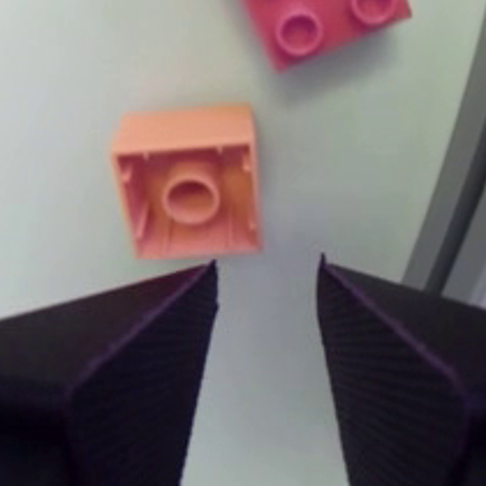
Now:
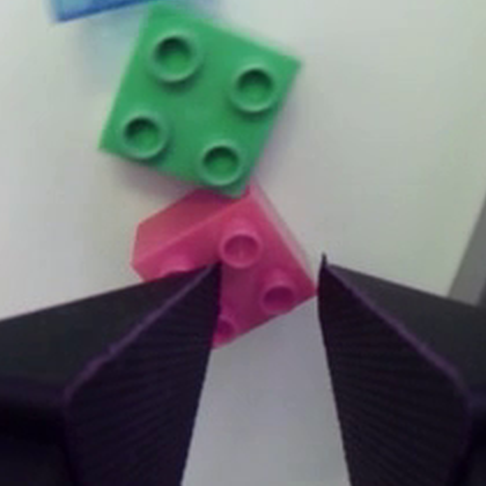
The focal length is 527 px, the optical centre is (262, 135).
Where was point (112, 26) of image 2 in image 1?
out of view
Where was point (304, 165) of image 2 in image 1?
out of view
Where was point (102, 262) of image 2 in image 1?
[75, 9]
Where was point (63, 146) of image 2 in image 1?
out of view
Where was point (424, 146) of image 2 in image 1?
out of view
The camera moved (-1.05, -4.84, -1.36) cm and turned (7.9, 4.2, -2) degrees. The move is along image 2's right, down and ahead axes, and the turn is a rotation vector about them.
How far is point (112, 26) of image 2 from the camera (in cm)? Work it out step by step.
Match in image 1: out of view, so can't triangulate
Depth ≈ 11.1 cm
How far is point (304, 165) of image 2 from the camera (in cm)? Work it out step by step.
Match in image 1: out of view, so can't triangulate
Depth ≈ 12.8 cm
